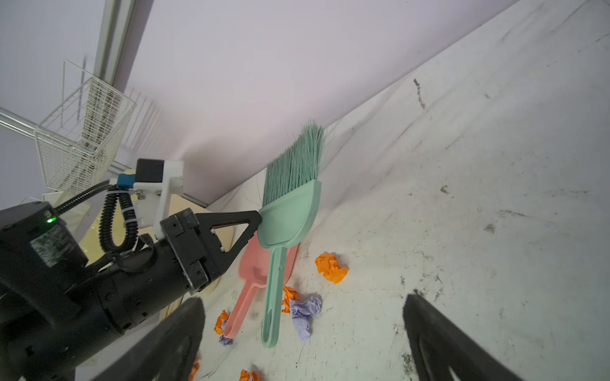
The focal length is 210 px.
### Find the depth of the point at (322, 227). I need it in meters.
That's 0.356m.

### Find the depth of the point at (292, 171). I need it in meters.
That's 0.242m.

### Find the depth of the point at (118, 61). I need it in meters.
That's 0.417m.

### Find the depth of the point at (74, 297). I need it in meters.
That's 0.164m.

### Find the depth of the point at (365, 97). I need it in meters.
That's 0.441m.

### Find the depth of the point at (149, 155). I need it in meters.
That's 0.687m.

